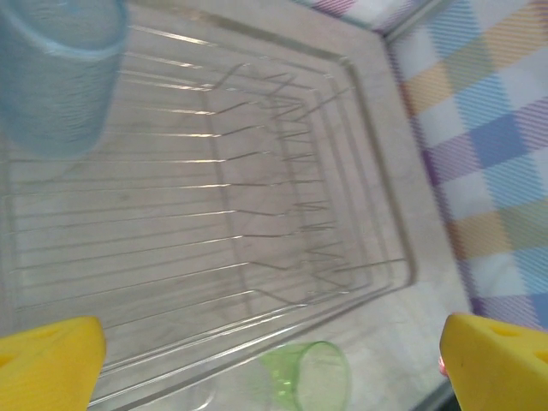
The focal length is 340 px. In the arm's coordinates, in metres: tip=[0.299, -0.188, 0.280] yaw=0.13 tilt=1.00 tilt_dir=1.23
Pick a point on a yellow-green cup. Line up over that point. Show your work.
Yellow-green cup: at (309, 372)
Going straight down, the gripper lands at: (97, 342)
Offset right in the picture ≈ 0.188 m
Offset up in the picture ≈ -0.030 m
Picture right, in the arm's axes = (cos(yaw), sin(yaw)) = (cos(0.13), sin(0.13)) = (0.992, 0.130)
Picture up, in the arm's axes = (-sin(yaw), cos(yaw)) = (-0.130, 0.992)
Move = offset right * picture right + offset up * picture up = 0.188 * (0.992, 0.130) + (-0.030) * (-0.130, 0.992) = (0.190, -0.005) m
Goal = tip + move = (0.299, -0.188) + (0.190, -0.005) = (0.489, -0.193) m
Distance to move = sqrt(0.190^2 + (-0.005)^2) = 0.190 m
Lined up to begin with (within 0.02 m)? 0.190 >= 0.02, so no
